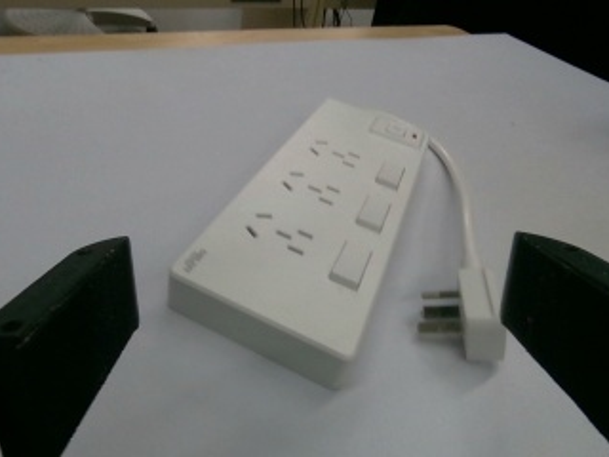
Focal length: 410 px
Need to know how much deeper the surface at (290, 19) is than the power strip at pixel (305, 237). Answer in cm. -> I'd say 143.3 cm.
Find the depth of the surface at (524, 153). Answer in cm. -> 38.1 cm, roughly.
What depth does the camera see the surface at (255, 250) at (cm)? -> Its depth is about 19.3 cm.
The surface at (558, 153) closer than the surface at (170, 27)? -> yep
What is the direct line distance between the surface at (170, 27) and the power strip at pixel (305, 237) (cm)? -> About 216.3 cm.
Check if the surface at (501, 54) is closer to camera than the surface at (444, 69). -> nope
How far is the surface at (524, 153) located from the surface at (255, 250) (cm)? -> Approximately 29.8 cm.
